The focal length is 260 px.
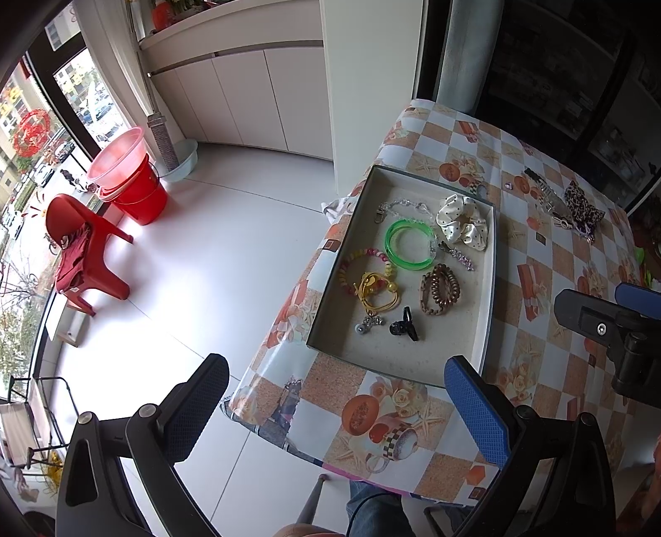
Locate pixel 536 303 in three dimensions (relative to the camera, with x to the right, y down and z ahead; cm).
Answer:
(32.6, 5.0, 31.0)

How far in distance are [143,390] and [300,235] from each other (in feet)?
3.243

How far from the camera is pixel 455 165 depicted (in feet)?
1.426

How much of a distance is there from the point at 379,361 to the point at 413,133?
456 millimetres

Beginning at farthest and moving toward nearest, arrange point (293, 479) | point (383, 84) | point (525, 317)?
point (293, 479) > point (383, 84) > point (525, 317)

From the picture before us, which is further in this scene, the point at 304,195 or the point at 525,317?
the point at 304,195

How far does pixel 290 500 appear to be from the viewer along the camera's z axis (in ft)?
2.064

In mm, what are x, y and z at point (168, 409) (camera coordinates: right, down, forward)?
(-53, 45, 63)

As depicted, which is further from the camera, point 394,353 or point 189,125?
point 189,125

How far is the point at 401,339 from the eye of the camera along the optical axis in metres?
0.304

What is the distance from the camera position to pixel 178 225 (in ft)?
3.791

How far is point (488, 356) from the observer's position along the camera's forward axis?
288 mm

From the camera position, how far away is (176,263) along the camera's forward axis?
3.477ft

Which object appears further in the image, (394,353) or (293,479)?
(293,479)

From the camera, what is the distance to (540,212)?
382 mm

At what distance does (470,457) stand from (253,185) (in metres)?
1.304

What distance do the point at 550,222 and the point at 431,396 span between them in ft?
1.368

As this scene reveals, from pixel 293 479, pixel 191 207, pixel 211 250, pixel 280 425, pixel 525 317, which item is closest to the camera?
pixel 280 425

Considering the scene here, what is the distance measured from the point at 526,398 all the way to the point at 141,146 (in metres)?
1.562

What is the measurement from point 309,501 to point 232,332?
0.659m

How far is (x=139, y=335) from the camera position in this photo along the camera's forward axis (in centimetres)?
91.7

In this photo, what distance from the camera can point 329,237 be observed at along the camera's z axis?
0.388 metres

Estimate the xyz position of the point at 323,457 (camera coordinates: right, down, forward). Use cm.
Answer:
(-1.0, 22.8, 25.2)
